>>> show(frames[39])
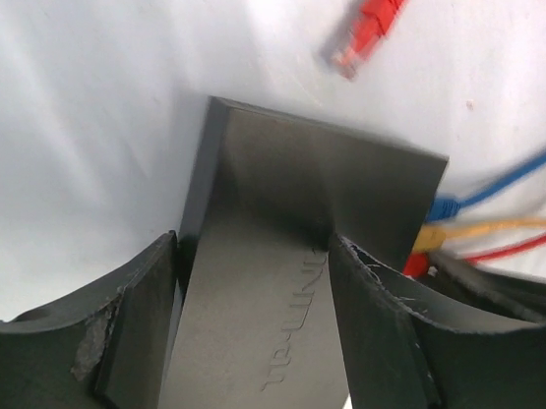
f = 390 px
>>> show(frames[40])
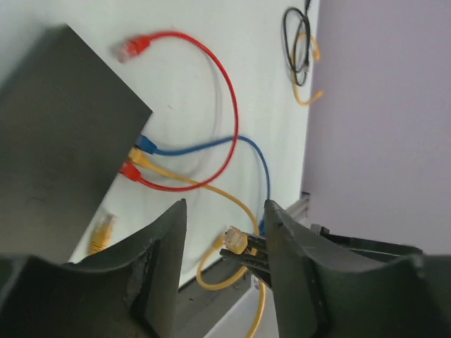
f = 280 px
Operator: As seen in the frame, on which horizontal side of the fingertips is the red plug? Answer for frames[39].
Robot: right
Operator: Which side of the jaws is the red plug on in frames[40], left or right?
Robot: left
